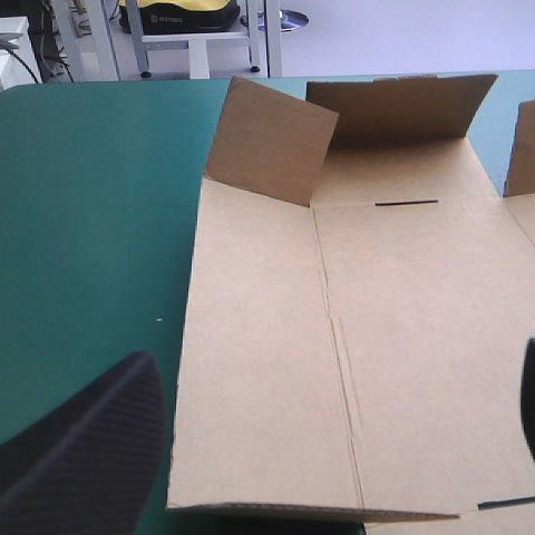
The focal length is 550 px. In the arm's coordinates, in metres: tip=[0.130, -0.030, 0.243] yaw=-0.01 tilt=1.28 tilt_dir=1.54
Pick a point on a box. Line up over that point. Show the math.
Box: pixel (407, 256)
Spot straight below the gripper: below the image
Offset right in the image ≈ 0.071 m
Offset up in the image ≈ 0.273 m
Image right, in the arm's axes = (cos(yaw), sin(yaw)) = (cos(-0.01), sin(-0.01)) = (1.000, -0.010)
Image up, in the arm's axes = (-sin(yaw), cos(yaw)) = (0.010, 1.000)
Move = offset right × image right + offset up × image up = 0.071 × (1.000, -0.010) + 0.273 × (0.010, 1.000) = (0.074, 0.272) m
Target = tip + move = (0.130, -0.030) + (0.074, 0.272) = (0.204, 0.242) m
Distance to move = √(0.074² + 0.272²) = 0.282 m
Already lined up (within 0.02 m)? 0.282 ≥ 0.02, so no
